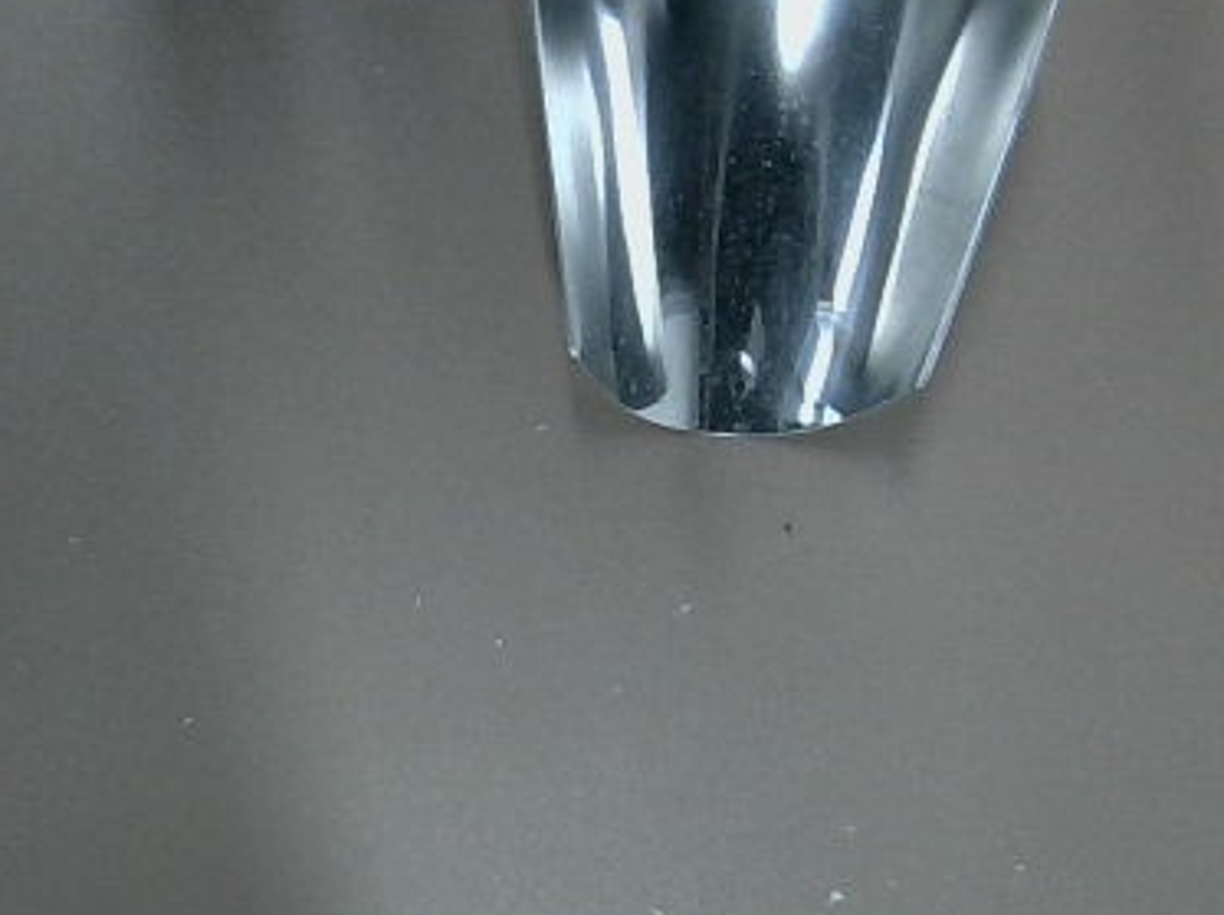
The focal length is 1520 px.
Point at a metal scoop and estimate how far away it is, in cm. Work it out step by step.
Location: (792, 40)
Edges: (549, 142), (1009, 142)
Span in pixels = 1009 - 549 = 460 px
True span ≈ 8.5 cm
Depth = focal length · true span / span in pixels = 1520 · 8.5 / 460 = 28.1 cm
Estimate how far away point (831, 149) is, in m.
0.283
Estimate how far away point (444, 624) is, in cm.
31.6
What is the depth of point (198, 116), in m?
0.302
